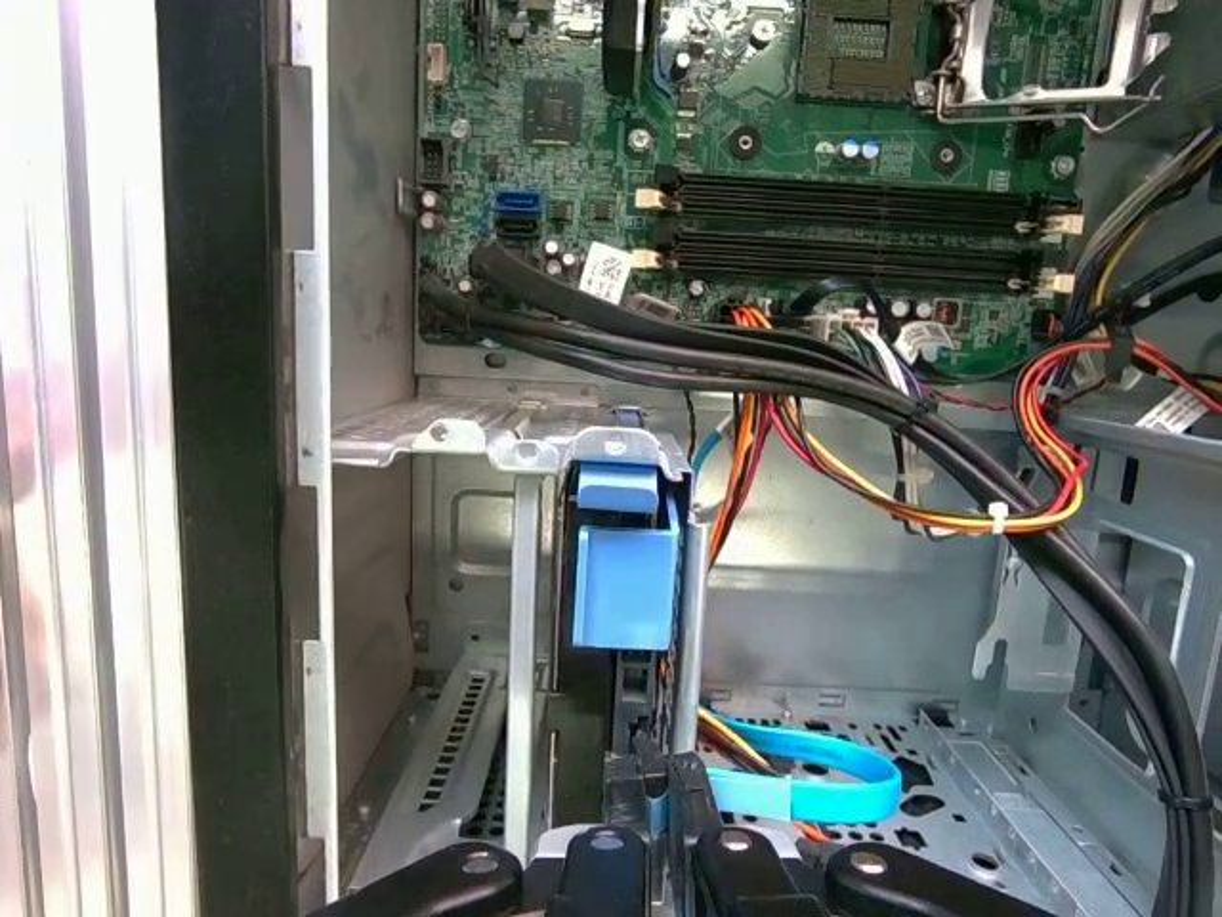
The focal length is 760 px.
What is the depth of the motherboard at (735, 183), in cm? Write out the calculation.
Physical size ~ 24.3 cm
Endpoints: (417, 176), (1073, 191)
Apparent size = sqrt((1073 - 417)**2 + (191 - 176)**2) = 656 px
Distance = focal length * physical size / apparent size = 760 * 24.3 / 656 = 28.2 cm
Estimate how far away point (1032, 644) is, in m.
0.266
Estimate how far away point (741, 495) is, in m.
0.247
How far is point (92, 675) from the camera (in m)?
0.335
